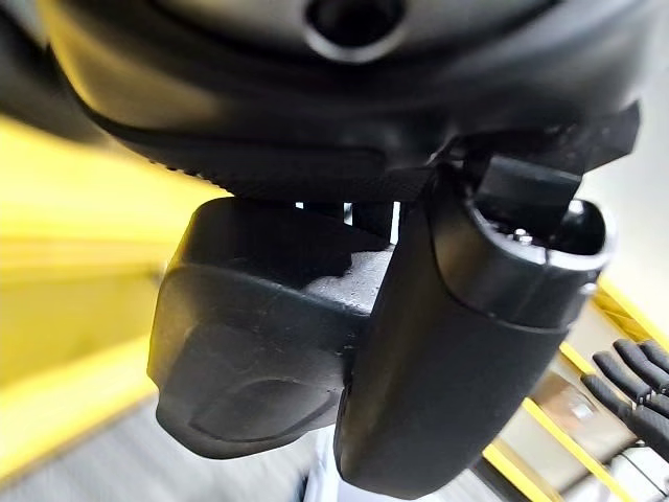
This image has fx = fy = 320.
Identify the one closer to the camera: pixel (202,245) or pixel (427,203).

Pixel (427,203).

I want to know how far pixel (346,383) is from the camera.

Approx. 94 millimetres.

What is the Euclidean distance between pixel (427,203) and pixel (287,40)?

Approx. 34 millimetres.

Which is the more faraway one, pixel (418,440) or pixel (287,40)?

Pixel (418,440).

